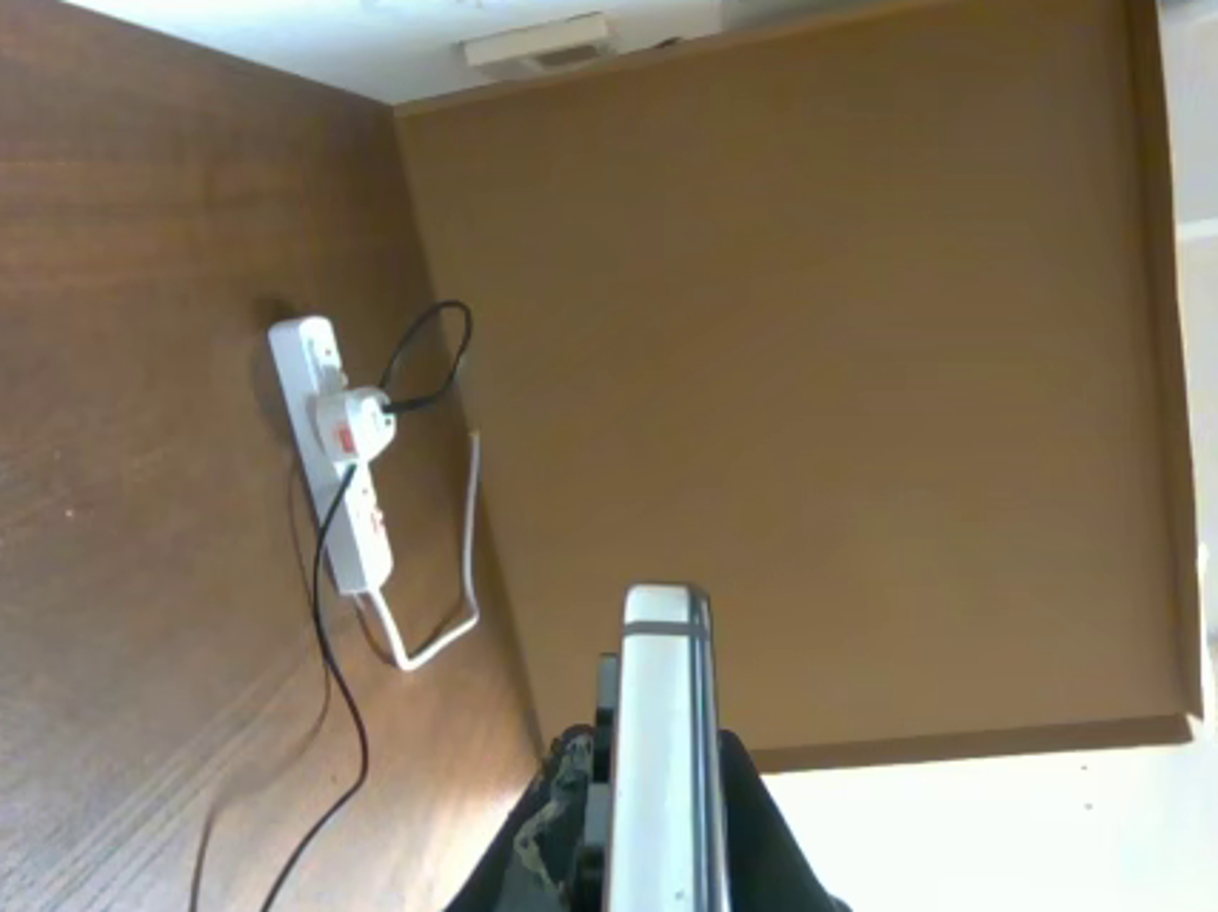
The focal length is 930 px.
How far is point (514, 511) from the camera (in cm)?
108.8
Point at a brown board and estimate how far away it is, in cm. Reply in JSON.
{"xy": [800, 235], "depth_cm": 97.8}
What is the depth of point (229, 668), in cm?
53.5
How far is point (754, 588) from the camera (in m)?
1.076
